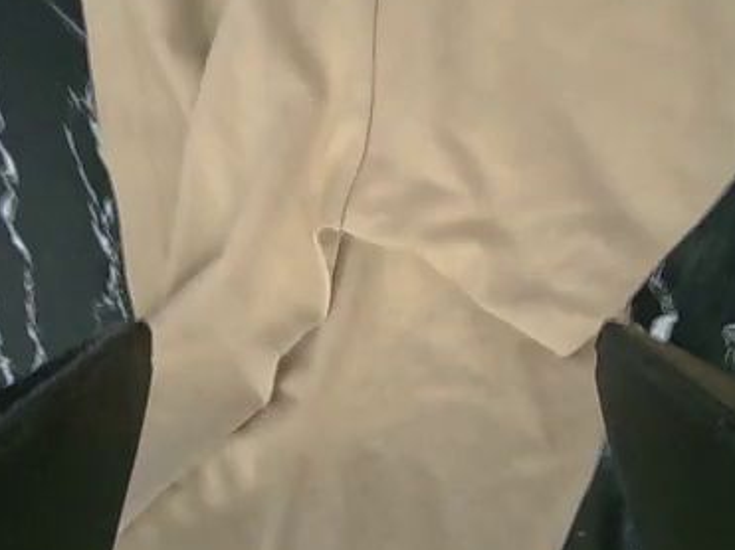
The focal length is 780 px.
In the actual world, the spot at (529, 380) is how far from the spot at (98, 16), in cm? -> 22.6cm.
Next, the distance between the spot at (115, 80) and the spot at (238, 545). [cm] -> 19.1cm.
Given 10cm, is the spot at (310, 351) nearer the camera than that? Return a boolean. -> False
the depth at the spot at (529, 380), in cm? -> 29.2cm.
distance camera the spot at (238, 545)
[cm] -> 28.5cm.
